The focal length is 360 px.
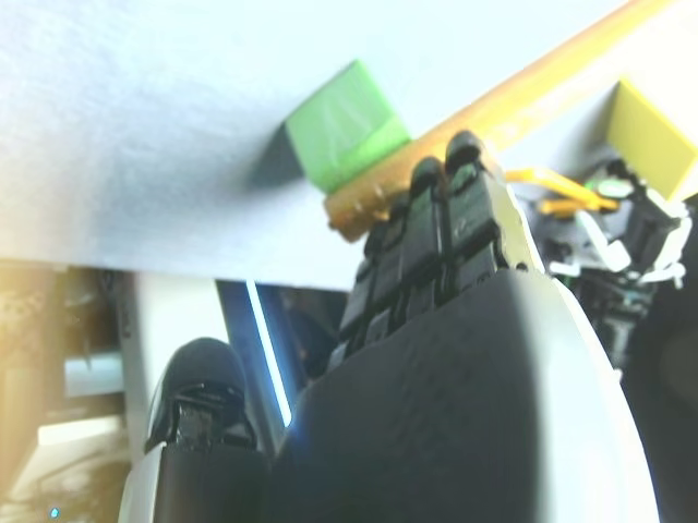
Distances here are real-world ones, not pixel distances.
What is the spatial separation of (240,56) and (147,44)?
3.9cm

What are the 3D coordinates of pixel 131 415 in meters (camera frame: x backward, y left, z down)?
(-0.546, 0.371, 0.211)

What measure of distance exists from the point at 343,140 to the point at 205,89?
0.07 meters

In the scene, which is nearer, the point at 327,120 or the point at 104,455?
the point at 327,120

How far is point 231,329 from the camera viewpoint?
23.13 inches

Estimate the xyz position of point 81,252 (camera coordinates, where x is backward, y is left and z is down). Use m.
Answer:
(-0.232, 0.191, -0.017)

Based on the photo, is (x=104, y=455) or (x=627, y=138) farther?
(x=104, y=455)

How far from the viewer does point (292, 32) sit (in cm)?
17.3

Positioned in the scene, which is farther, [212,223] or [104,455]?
[104,455]

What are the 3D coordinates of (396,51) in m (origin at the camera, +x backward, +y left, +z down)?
(-0.202, -0.013, -0.128)

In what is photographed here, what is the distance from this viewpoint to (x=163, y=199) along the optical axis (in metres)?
0.23

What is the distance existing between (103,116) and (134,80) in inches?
1.00

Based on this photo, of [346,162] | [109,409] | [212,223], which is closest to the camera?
[346,162]

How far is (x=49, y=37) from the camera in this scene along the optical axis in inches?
5.41

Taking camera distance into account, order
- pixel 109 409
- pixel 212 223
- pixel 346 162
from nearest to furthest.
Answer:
pixel 346 162, pixel 212 223, pixel 109 409

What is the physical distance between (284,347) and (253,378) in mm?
79

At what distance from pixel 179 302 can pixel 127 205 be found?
41.2 cm

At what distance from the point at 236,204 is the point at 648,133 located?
1.153ft

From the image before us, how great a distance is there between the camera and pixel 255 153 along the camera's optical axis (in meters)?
0.22

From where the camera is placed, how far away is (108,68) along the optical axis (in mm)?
154

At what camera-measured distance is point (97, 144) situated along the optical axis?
180mm

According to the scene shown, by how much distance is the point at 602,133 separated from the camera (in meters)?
0.37

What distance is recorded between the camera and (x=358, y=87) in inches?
7.40
